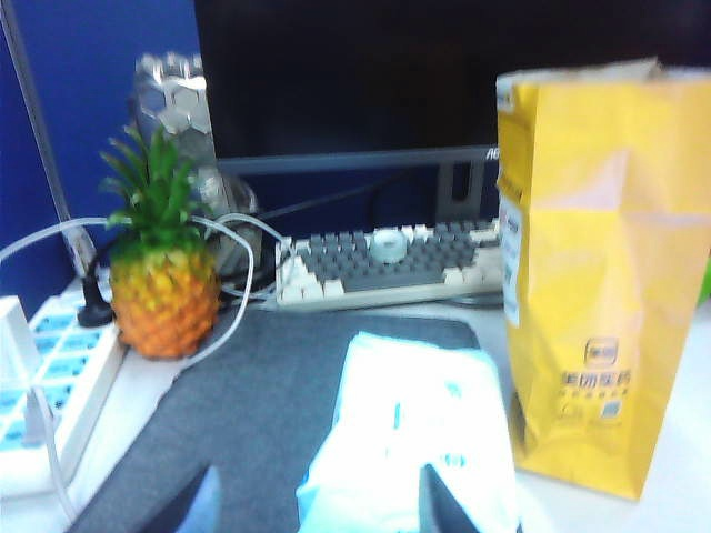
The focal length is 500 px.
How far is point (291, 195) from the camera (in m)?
0.674
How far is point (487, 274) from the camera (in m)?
0.599
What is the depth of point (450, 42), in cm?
51.0
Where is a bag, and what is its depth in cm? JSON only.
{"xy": [606, 147], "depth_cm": 27.6}
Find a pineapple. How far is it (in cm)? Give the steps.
Pixel: (163, 278)
Opposite edges: (154, 135), (169, 357)
Size in pixels = √((169 − 154)² + (357 − 135)²) = 223 px
Actual size ≈ 21.3 cm
Distance from the camera = focal length × actual size ÷ size in pixels = 500 × 21.3 ÷ 223 = 47.8 cm
